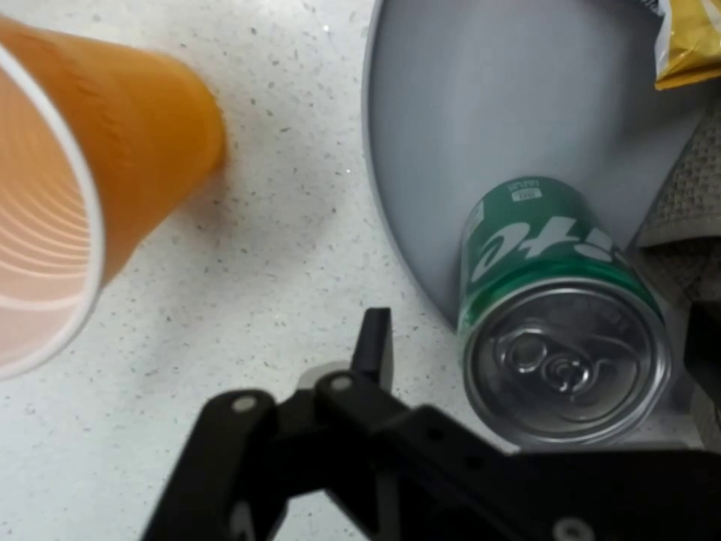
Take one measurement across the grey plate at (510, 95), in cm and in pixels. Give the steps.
Real size ≈ 12.4 cm
Opposite edges: (369, 162), (673, 162)
Size in pixels = 673 − 369 = 304 px
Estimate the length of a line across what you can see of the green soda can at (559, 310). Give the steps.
Real size ≈ 5.2 cm
Opposite edges: (458, 316), (656, 305)
Size in pixels = √((656 − 458)² + (316 − 305)²) = 198 px
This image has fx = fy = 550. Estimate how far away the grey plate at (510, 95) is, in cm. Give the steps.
Depth = focal length × real size ÷ size in pixels = 550 × 12.4 ÷ 304 = 22.4 cm
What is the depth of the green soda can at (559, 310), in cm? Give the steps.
Depth = focal length × real size ÷ size in pixels = 550 × 5.2 ÷ 198 = 14.4 cm
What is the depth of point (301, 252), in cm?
24.6
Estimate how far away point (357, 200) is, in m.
0.237
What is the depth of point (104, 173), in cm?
11.8
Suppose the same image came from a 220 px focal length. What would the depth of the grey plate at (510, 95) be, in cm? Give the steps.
Depth = focal length × real size ÷ size in pixels = 220 × 12.4 ÷ 304 = 9.0 cm
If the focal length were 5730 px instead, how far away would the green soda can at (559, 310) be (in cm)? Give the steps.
Depth = focal length × real size ÷ size in pixels = 5730 × 5.2 ÷ 198 = 150.5 cm
